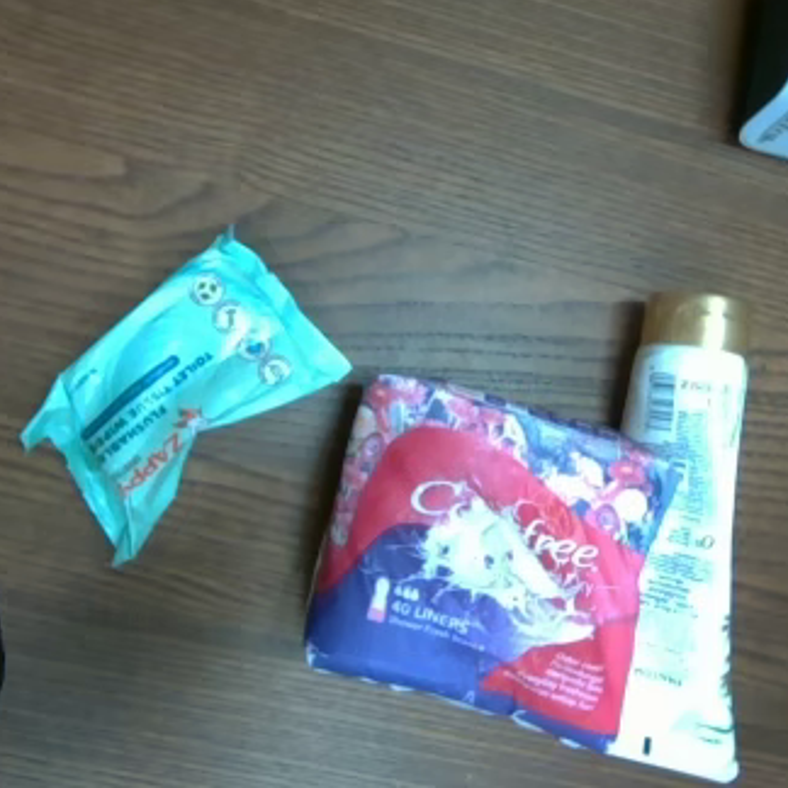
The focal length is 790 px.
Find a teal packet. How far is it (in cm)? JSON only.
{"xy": [215, 353], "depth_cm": 33.0}
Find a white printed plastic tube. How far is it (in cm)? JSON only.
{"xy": [691, 366], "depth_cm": 34.0}
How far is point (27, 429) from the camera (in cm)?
33.7
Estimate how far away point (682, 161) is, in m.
0.403
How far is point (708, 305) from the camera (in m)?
0.341
